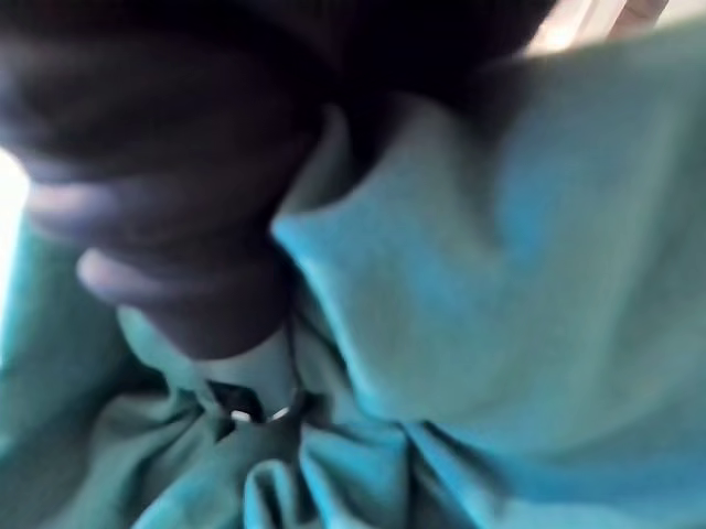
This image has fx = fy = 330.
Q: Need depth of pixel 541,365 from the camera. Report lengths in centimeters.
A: In camera coordinates, pixel 541,365 has a depth of 6.1 cm.
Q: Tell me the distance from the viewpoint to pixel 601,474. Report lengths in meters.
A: The camera is separated from pixel 601,474 by 0.070 m.
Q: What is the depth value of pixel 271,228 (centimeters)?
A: Pixel 271,228 is at a depth of 5.3 cm.
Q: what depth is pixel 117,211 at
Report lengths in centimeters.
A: Pixel 117,211 is at a depth of 4.7 cm.
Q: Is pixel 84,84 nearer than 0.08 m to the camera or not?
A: yes
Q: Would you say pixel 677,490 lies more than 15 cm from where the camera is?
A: no
